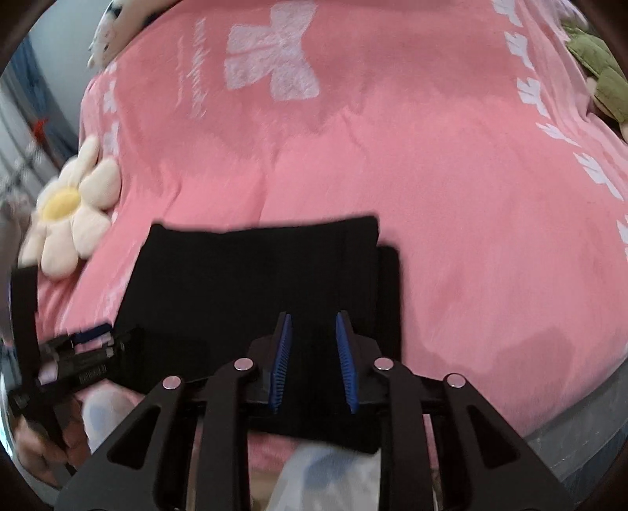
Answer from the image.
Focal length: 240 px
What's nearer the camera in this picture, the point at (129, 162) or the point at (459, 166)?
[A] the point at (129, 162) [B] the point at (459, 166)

B

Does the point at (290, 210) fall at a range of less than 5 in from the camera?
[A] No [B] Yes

A

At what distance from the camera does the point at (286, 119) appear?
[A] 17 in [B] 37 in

A

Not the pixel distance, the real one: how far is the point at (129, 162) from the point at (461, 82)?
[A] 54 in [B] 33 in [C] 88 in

B

